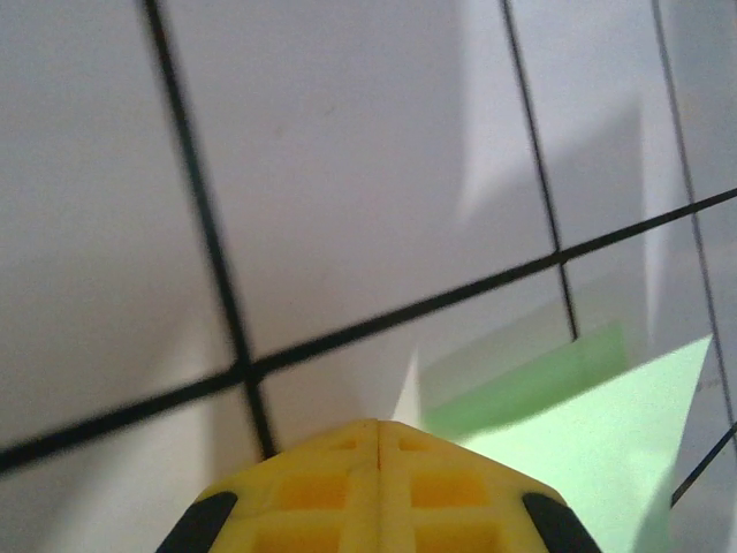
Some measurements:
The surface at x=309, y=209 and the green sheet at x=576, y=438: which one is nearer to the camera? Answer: the surface at x=309, y=209
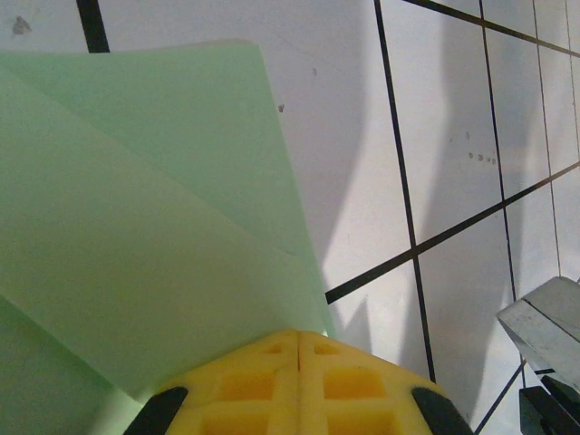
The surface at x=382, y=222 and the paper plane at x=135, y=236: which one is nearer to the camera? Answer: the paper plane at x=135, y=236
